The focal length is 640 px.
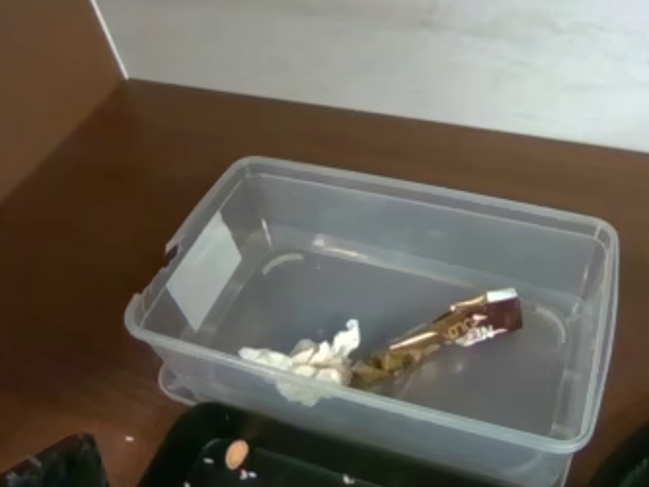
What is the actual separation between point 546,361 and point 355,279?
0.591 ft

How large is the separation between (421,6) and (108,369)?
0.44m

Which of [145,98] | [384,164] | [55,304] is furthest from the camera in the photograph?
[145,98]

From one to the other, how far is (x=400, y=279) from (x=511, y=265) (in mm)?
100

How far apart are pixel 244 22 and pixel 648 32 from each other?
0.42 m

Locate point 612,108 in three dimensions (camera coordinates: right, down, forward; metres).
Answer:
(0.293, -0.138, 0.608)

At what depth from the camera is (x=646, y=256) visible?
1.774ft

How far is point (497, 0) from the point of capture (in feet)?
1.90

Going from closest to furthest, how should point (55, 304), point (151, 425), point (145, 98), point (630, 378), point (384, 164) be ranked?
point (630, 378), point (151, 425), point (55, 304), point (384, 164), point (145, 98)

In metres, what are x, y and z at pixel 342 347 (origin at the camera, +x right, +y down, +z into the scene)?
(0.015, 0.079, 0.485)

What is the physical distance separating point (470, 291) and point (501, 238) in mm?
66

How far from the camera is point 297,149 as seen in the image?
28.04 inches

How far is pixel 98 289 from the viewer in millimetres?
619

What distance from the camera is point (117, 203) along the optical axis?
69.5 centimetres

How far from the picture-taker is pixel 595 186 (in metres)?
0.61

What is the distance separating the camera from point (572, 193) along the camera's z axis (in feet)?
1.98

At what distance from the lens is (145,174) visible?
721mm

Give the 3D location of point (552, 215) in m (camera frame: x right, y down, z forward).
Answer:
(0.171, -0.021, 0.456)

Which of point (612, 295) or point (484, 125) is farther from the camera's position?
point (484, 125)

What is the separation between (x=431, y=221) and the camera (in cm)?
51.2

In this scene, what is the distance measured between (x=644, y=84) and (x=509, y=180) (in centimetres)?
15.9

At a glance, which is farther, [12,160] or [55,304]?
[12,160]

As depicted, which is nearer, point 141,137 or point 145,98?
point 141,137
